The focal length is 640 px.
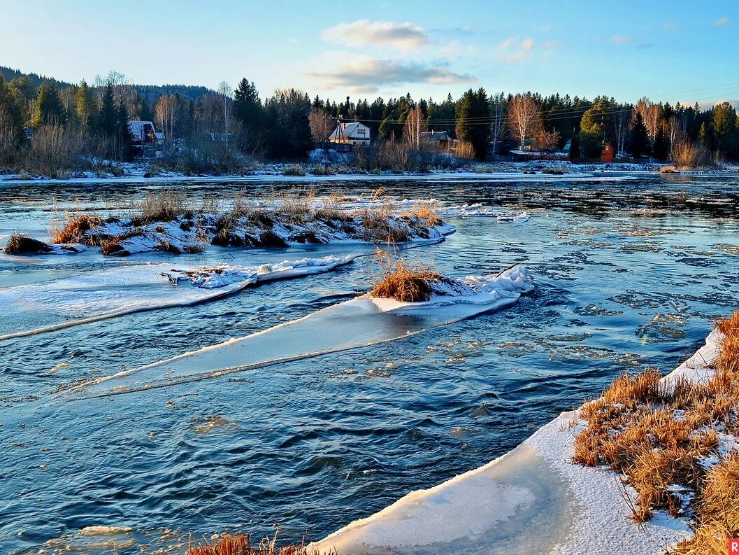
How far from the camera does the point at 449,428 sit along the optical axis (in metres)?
6.01

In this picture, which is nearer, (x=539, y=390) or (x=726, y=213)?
(x=539, y=390)

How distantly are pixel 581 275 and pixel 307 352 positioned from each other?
757 cm

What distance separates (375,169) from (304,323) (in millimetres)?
51536

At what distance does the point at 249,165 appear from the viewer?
188 ft

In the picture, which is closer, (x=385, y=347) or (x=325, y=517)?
(x=325, y=517)

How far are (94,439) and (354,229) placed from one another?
14.7 metres

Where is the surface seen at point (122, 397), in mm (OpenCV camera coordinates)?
(-2546, 1230, 6606)

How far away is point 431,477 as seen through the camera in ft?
16.6

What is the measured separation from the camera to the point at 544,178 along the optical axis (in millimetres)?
60440

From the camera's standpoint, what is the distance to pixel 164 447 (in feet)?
18.1

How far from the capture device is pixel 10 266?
45.6 ft

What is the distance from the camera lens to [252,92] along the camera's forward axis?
241 feet

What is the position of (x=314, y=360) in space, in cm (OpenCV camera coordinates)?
(-68, 103, 798)

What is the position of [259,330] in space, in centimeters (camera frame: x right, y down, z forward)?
(-161, 77, 932)

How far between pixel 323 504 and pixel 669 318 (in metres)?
7.35

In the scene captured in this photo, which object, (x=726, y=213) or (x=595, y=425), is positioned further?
(x=726, y=213)

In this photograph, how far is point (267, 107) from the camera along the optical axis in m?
76.7

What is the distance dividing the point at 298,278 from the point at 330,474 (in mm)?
8696

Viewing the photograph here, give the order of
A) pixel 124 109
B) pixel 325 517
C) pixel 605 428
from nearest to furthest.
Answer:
pixel 325 517 → pixel 605 428 → pixel 124 109

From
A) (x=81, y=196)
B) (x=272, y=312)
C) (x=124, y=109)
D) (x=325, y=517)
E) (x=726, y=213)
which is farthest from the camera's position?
(x=124, y=109)

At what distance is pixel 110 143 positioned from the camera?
200ft

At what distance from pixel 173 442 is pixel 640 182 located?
182ft
